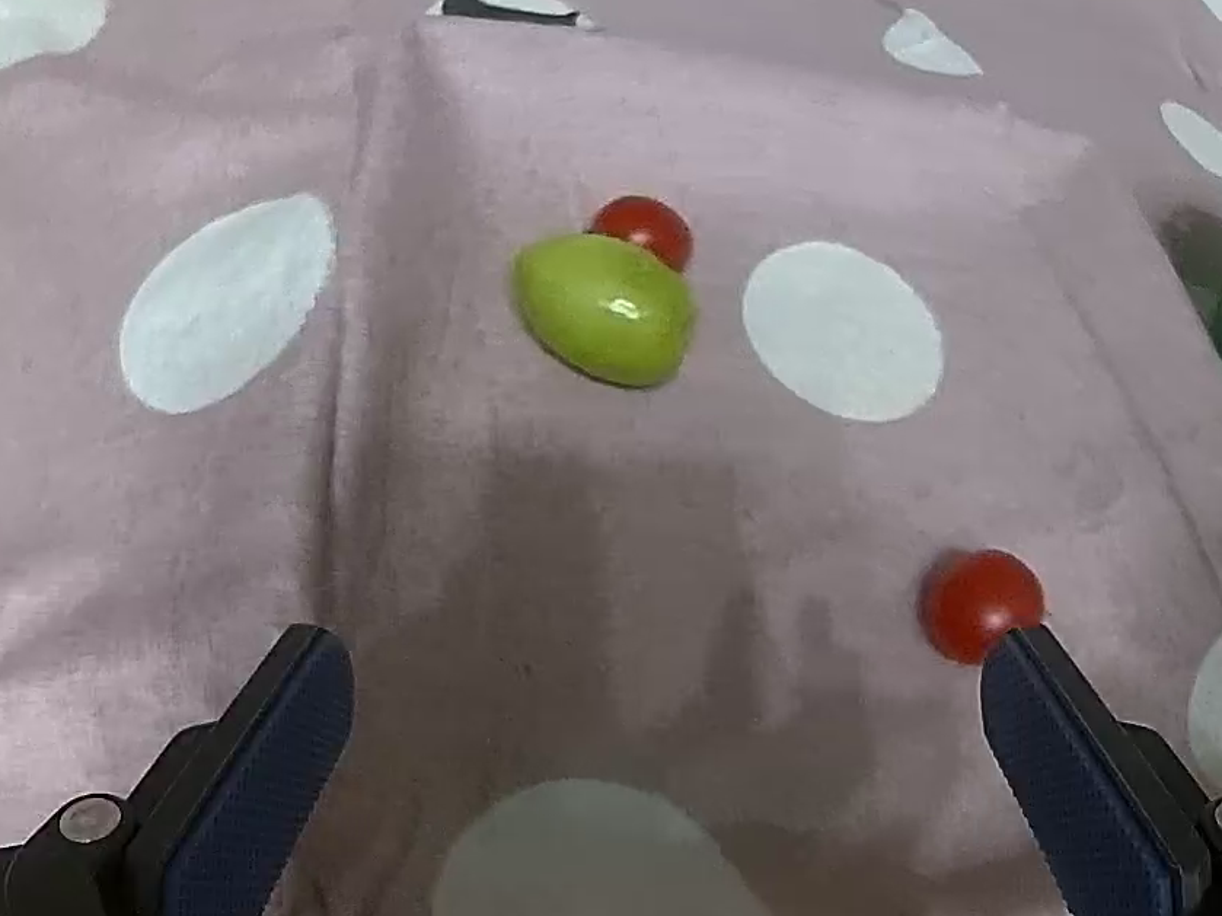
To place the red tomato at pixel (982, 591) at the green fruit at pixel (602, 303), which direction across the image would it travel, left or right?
left
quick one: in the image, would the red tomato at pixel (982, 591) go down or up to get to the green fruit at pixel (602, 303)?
up
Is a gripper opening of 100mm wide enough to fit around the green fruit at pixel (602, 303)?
Yes.
